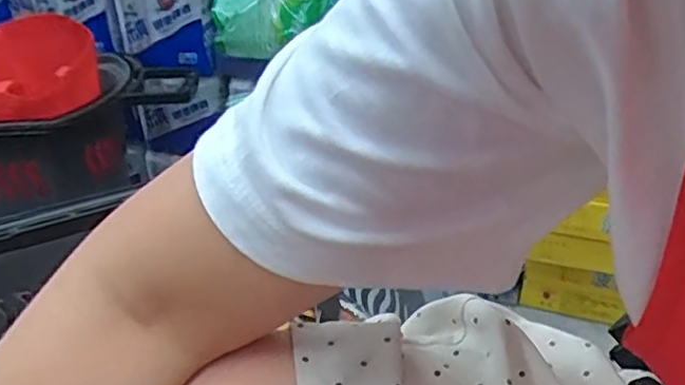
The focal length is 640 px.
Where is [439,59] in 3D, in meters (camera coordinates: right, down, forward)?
(0.029, -0.040, 0.191)

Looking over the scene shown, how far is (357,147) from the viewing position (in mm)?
212

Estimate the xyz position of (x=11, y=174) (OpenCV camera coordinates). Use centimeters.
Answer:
(-47.7, -2.6, 94.1)

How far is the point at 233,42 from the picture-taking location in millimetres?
1032

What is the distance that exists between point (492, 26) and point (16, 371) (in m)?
0.211

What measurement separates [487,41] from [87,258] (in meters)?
0.179

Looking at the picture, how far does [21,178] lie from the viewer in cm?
95.8

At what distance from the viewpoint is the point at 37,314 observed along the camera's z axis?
0.255 metres

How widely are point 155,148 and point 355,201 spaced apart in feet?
3.601

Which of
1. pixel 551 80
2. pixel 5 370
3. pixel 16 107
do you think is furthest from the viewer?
pixel 16 107

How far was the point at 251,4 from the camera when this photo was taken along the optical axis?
1.018 meters

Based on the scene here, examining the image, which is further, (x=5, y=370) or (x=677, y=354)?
(x=5, y=370)

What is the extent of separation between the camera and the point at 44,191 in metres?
1.008

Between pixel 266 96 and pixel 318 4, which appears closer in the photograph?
pixel 266 96

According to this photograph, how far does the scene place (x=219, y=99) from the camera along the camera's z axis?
3.909 feet

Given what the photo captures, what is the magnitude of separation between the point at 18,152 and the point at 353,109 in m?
0.821

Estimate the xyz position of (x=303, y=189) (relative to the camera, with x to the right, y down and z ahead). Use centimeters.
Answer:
(-1.3, -0.1, 22.2)

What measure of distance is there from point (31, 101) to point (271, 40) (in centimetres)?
35.3

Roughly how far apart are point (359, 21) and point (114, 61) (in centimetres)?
104.1

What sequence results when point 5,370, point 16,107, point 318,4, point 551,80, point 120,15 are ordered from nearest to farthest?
point 551,80 < point 5,370 < point 16,107 < point 318,4 < point 120,15

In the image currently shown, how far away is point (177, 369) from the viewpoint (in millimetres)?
258

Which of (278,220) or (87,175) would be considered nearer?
(278,220)

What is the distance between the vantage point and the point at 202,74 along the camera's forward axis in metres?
1.136
